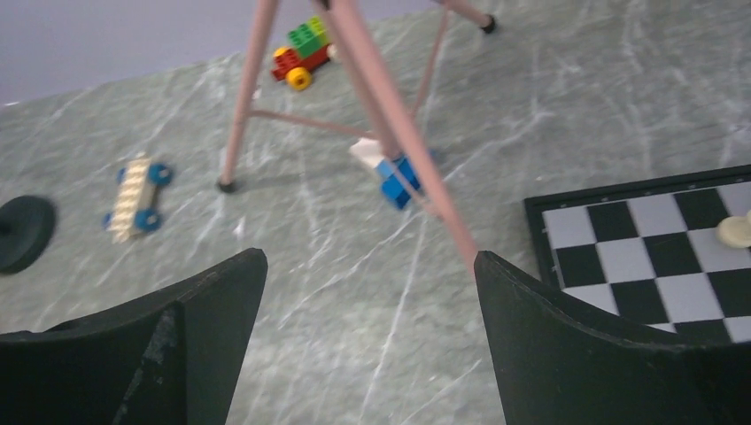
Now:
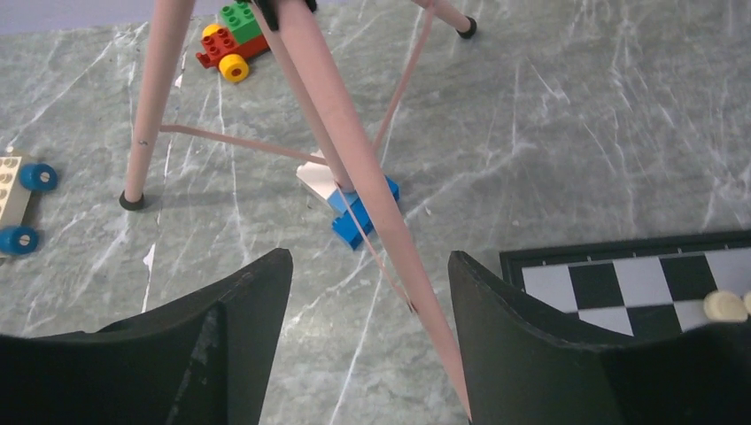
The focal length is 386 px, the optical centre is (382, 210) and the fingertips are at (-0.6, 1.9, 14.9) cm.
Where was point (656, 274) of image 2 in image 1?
[670, 207]
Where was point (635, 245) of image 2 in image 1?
[648, 185]
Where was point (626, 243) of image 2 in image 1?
[639, 183]
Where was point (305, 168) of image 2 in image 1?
[359, 145]
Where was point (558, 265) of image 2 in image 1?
[576, 206]
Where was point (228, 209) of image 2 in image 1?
[298, 187]
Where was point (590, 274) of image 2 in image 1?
[606, 211]
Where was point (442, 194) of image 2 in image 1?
[473, 160]
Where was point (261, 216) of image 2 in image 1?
[324, 190]
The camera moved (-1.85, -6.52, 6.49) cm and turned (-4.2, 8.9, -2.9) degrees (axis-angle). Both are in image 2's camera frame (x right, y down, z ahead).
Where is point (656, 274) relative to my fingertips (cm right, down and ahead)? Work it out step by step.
Same point in image 1: (670, 207)
Lens distortion: small
Without the rotation = (670, 207) rotated by (4.2, -8.9, 2.9) degrees = (587, 192)
Parallax in y = 192 − 274 = -82 px
Pixels from centre = 192 − 210 = -18 px
Depth = (focal length × move down − pixels from centre × move ahead) / parallax = (386 × (-6.52) − (-18) × 6.49) / (-82) = (-2516.72 − (-116.82)) / (-82) = -2399.9 / (-82) = 29.3 cm
Right of the camera ≈ 21.1 cm
Down from the camera ≈ 4.9 cm
From the fingertips = (right, down, depth) − fingertips = (21.1, 4.9, 29.3) − (-0.6, 1.9, 14.9) = (21.7, 3.0, 14.4) cm
Between the fingers? no
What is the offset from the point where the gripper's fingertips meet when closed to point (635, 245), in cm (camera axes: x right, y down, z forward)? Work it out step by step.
Same point in image 1: (648, 185)
Lens distortion: small
Without the rotation = (648, 185) rotated by (4.2, -8.9, 2.9) degrees = (570, 171)
Parallax in y = 171 − 245 = -74 px
Pixels from centre = 171 − 210 = -39 px
Depth = (focal length × move down − pixels from centre × move ahead) / parallax = (386 × (-6.52) − (-39) × 6.49) / (-74) = (-2516.72 − (-253.11)) / (-74) = -2263.61 / (-74) = 30.6 cm
Right of the camera ≈ 20.3 cm
Down from the camera ≈ 2.8 cm
From the fingertips = (right, down, depth) − fingertips = (20.3, 2.8, 30.6) − (-0.6, 1.9, 14.9) = (20.9, 0.9, 15.7) cm
Between the fingers? no
